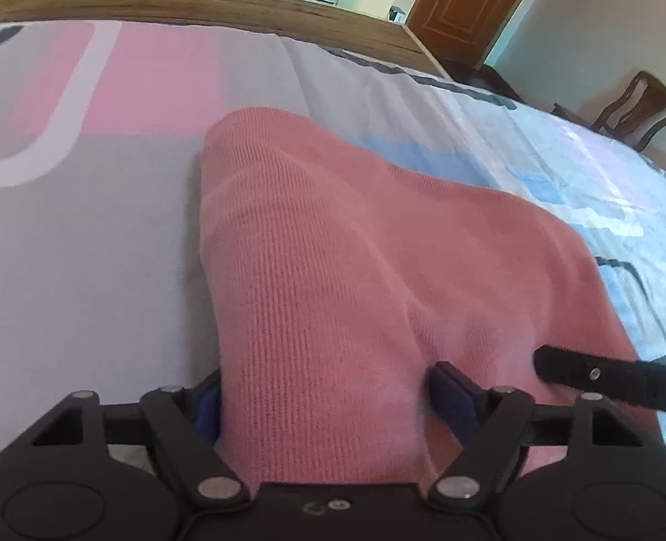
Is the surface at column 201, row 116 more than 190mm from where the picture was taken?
yes

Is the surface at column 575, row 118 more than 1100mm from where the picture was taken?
yes

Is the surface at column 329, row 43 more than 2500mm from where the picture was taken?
no

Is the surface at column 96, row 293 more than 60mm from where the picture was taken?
yes

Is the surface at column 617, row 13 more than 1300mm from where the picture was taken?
yes

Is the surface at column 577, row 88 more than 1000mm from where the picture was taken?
yes

